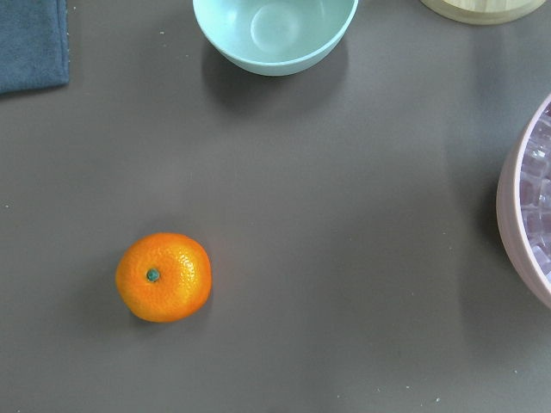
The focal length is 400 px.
Of the surface at column 203, row 58 and the surface at column 418, row 375, the one farther from the camera is the surface at column 203, row 58.
The surface at column 32, row 149 and the surface at column 418, row 375 sit about 39.9 cm from each other.
The camera sees the surface at column 385, row 74 at a depth of 36.0 cm.
In camera coordinates, the surface at column 278, row 34 has a depth of 36.6 cm.
In this image, the depth of the surface at column 284, row 302 is roughly 33.6 cm.
